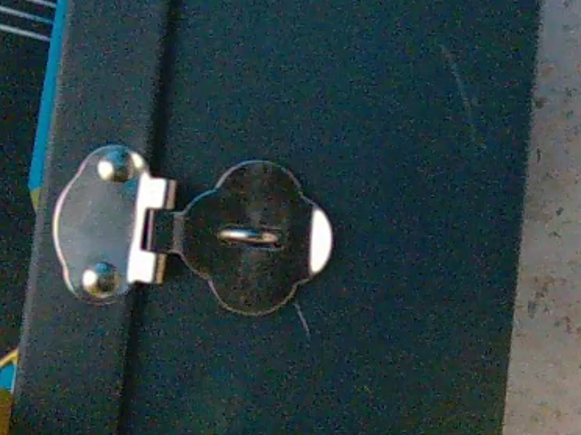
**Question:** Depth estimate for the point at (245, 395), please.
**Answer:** 8.3 cm

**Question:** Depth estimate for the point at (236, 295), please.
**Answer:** 8.2 cm

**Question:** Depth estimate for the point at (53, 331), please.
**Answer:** 8.2 cm

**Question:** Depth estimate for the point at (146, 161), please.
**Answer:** 8.1 cm

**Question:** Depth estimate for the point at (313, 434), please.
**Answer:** 8.3 cm

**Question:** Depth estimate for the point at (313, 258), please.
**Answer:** 8.2 cm

